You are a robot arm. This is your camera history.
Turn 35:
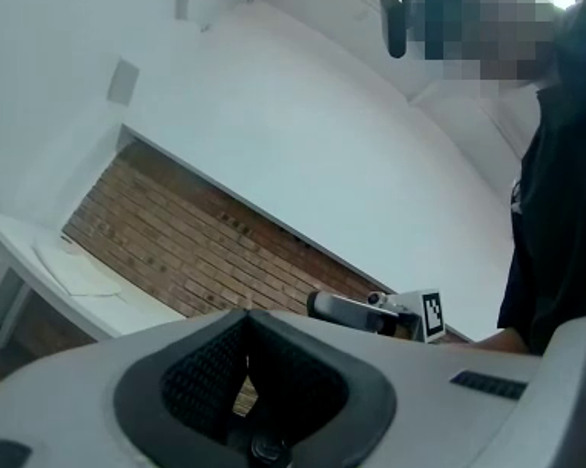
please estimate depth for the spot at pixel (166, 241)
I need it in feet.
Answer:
Approx. 3.6 feet
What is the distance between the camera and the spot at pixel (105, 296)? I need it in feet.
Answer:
Approx. 2.0 feet
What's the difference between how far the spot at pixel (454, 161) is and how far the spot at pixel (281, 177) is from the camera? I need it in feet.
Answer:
Approx. 2.9 feet
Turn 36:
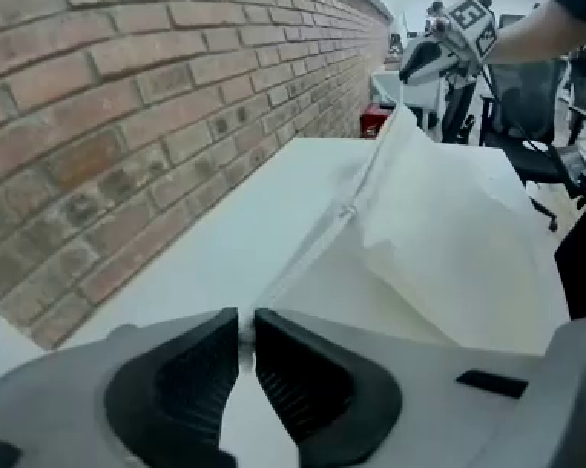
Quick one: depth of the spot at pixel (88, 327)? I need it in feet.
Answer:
Approx. 0.9 feet
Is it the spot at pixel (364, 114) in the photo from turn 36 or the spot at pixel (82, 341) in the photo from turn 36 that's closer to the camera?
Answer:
The spot at pixel (82, 341) in the photo from turn 36
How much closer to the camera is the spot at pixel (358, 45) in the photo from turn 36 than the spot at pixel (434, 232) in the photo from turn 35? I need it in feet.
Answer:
1.6 feet
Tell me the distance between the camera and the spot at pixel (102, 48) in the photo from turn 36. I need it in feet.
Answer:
Approx. 0.6 feet
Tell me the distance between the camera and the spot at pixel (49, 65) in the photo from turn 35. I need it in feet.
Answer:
Approx. 1.4 feet
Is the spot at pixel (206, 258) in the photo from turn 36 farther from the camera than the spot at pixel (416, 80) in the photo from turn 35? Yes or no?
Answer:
No
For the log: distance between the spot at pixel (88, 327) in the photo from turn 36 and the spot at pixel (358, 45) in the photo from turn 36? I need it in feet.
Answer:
Approx. 6.3 feet
